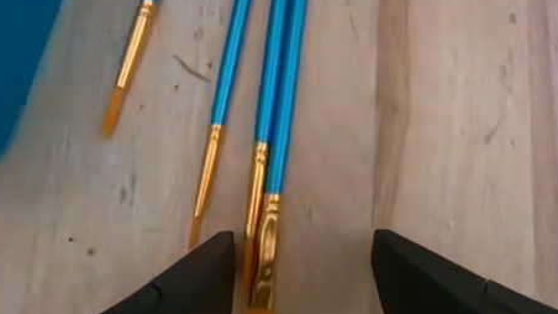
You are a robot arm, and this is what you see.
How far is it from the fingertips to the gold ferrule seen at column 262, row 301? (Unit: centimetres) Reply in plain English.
The Euclidean distance from the gripper fingertips to the gold ferrule seen at column 262, row 301 is 1.9 cm.

